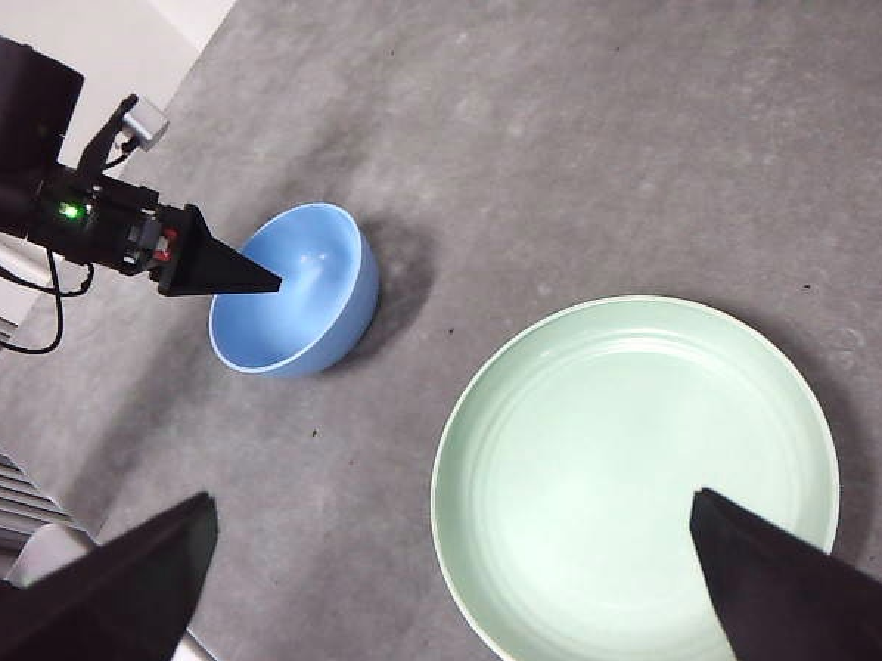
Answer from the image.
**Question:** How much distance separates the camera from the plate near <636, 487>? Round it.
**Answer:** 34cm

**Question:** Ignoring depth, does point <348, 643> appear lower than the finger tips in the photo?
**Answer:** Yes

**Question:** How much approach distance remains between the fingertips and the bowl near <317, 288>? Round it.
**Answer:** 40cm

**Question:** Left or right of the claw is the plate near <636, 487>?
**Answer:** Right

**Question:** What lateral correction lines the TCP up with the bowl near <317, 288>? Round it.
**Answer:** Left 11cm

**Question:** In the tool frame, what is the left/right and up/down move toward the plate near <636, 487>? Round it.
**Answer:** Right 9cm / down 12cm

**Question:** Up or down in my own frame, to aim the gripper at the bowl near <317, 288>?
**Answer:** Down

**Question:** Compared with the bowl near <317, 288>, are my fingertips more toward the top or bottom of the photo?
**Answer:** Bottom

